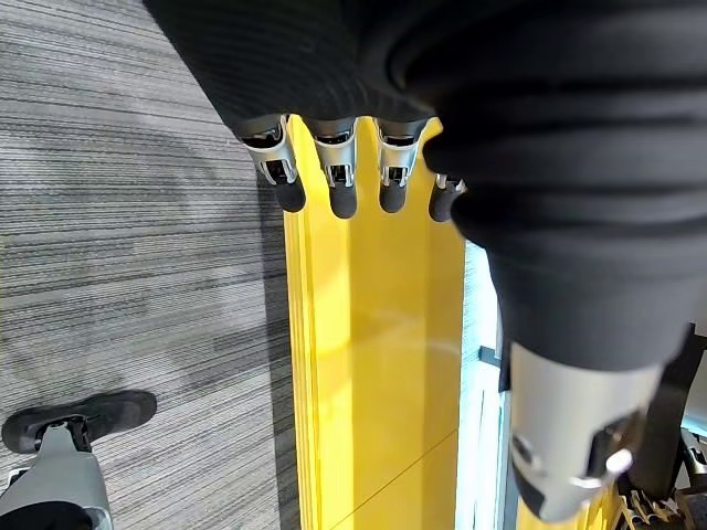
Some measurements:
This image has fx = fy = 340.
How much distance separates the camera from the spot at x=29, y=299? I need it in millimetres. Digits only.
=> 455
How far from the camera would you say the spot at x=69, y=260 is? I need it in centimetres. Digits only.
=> 47.8
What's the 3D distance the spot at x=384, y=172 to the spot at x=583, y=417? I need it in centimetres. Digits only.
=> 13.6
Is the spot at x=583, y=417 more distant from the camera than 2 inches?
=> Yes.
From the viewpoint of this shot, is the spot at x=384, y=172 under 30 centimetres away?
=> Yes.
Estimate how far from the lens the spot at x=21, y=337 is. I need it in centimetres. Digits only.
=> 45.3
